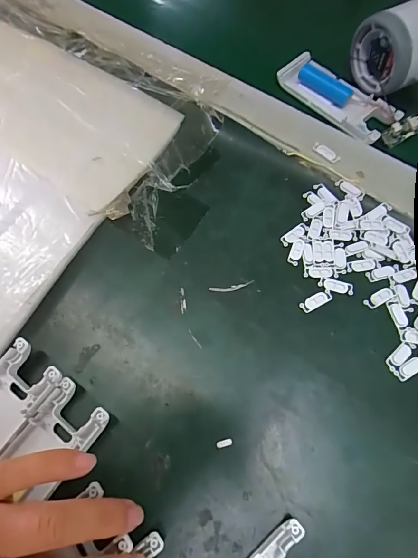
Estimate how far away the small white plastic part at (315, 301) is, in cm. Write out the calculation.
Edge pixels: (301, 309), (330, 293)
Actual size ≈ 2.3 cm
Size in pixels = √((330 − 301)² + (309 − 293)²) = 33 px
Focal length ≈ 370 px
Depth = focal length × actual size / size in pixels = 370 × 2.3 / 33 = 25.8 cm
